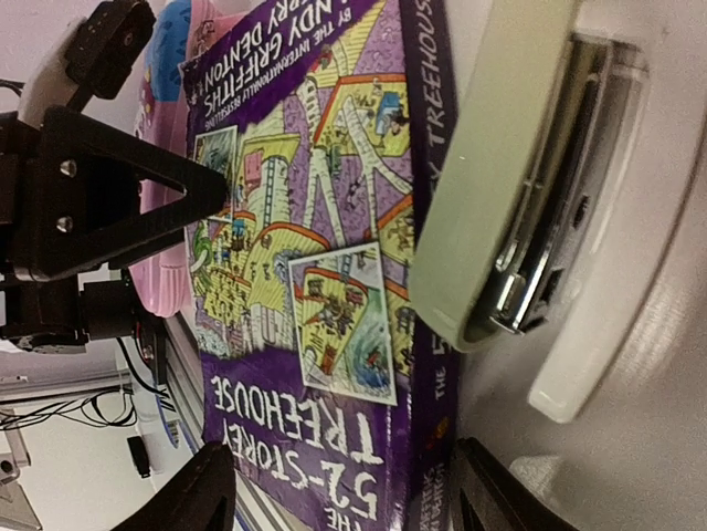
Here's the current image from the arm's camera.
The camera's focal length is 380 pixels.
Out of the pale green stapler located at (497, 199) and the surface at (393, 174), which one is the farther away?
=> The surface at (393, 174).
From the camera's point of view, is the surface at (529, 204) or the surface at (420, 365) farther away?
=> The surface at (420, 365).
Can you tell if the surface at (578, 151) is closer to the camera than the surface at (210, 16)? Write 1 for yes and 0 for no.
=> 1
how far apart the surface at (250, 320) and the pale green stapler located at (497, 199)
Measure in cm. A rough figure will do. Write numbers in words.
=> Ten centimetres.
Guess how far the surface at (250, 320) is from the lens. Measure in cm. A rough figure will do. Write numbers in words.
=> Fourteen centimetres.
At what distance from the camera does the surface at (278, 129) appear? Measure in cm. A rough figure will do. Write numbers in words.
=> Eleven centimetres.
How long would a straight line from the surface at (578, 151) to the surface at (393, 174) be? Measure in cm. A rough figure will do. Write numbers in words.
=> Four centimetres.
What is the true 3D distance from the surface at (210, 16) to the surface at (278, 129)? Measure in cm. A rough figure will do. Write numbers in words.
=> Fourteen centimetres.
